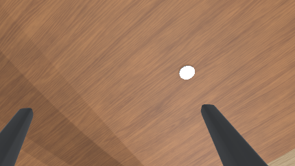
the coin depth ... 34.7 cm
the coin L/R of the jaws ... right
